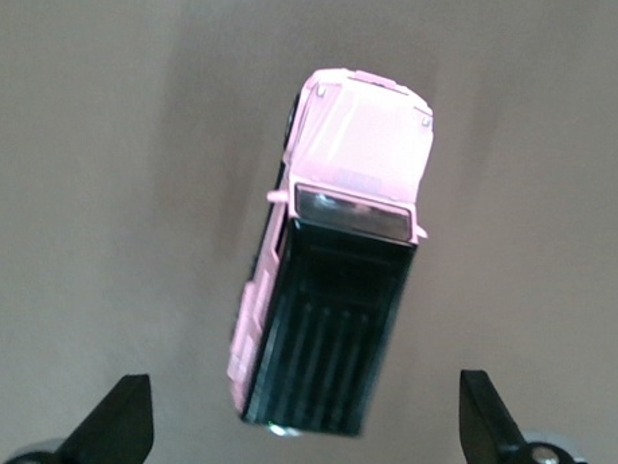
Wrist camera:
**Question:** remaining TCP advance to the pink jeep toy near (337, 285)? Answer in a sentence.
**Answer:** In the gripper's forward direction, the gap from the tips to the pink jeep toy near (337, 285) measures 6 millimeters.

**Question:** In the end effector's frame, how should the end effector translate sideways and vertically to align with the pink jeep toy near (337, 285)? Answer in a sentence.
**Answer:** In the tool frame, pointing the fingers straight at the pink jeep toy near (337, 285) calls for a shift of 9 millimeters right and 30 millimeters up.

